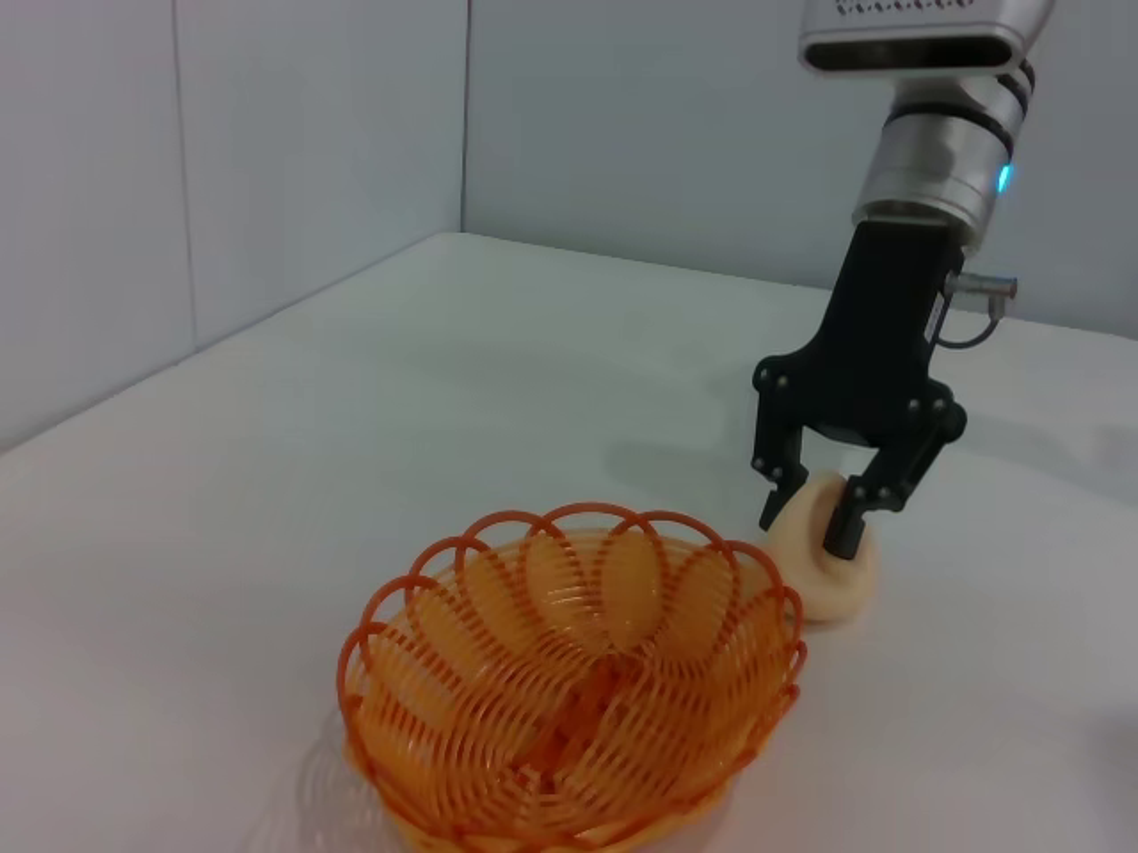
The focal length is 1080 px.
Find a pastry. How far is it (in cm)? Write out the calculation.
Position in the image: (836, 578)
Endpoints: (793, 498), (861, 609)
Span in the image = √((861 − 793)² + (609 − 498)²) = 130 px
Real span ≈ 5.8 cm
Depth = focal length × real span ÷ span in the image = 1080 × 5.8 ÷ 130 = 48.2 cm
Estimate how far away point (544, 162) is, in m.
0.97
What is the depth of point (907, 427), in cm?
41.9
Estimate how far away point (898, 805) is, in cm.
37.8
